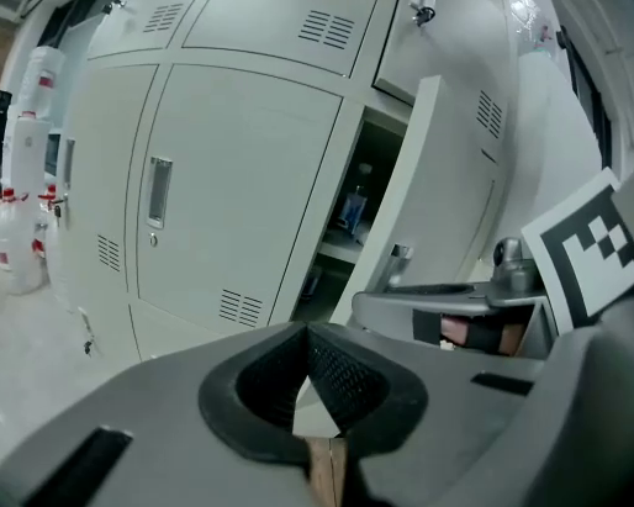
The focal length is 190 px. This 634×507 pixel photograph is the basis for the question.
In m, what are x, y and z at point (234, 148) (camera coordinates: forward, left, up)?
(0.200, 0.104, 0.131)

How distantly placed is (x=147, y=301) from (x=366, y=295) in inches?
15.39

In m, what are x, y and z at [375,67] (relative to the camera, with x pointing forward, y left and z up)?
(0.171, -0.082, 0.243)

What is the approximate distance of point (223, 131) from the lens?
190 mm

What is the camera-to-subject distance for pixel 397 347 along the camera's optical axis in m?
0.08

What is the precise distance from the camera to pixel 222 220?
0.23 m

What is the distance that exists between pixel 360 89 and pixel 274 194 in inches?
7.06

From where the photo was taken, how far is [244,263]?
0.26 m

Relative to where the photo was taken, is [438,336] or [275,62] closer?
[438,336]

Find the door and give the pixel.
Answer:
(455, 188)

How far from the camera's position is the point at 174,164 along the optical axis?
198 millimetres

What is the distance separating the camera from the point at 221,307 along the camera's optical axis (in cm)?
28.6

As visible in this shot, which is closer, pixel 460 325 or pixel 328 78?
pixel 460 325

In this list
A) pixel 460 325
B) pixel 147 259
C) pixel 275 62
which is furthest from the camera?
pixel 147 259

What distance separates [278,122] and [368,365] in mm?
248

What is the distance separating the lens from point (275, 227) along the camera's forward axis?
0.24 metres

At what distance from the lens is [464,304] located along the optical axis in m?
0.08

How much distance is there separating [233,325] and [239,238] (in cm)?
16.1
